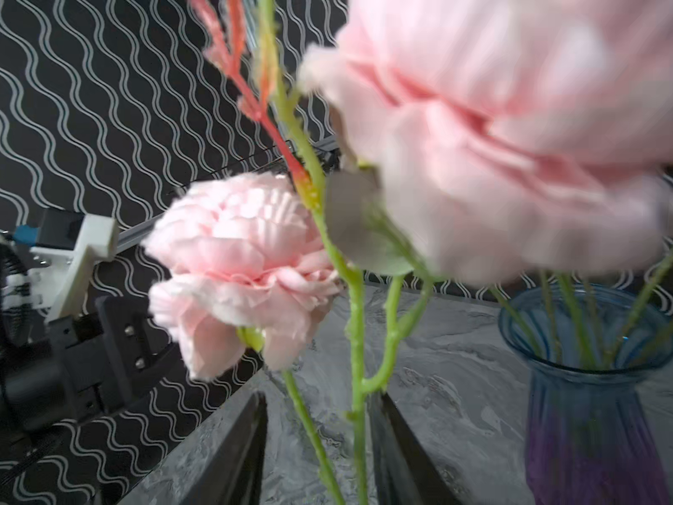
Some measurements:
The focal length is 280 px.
Are both of these false from the camera's view: 'the green stem at (558, 351) is right of the gripper' and 'the gripper is left of the green stem at (558, 351)'?
no

If an editor dragged the two together until they overlapped, respecting occlusion by depth, which of the pale pink bloom at (236, 240) or the green stem at (558, 351) would stay fully visible?
the pale pink bloom

If the wrist turned the camera toward the blue-to-purple vase at (592, 455), would it be turning right or left?
right

If the two were slid sideways, each keeping its distance from the camera, until they overlapped in the picture, which of the blue-to-purple vase at (592, 455) or the pale pink bloom at (236, 240) would be partly hidden?
the blue-to-purple vase

Dragging the mouse pointer from the pale pink bloom at (236, 240) to the blue-to-purple vase at (592, 455) in this image, which way would it move, right or left?
right

To put a marker next to the pale pink bloom at (236, 240) on the side farthest from the green stem at (558, 351), should it go on the left or right of the pale pink bloom at (236, 240) in the photo?
left

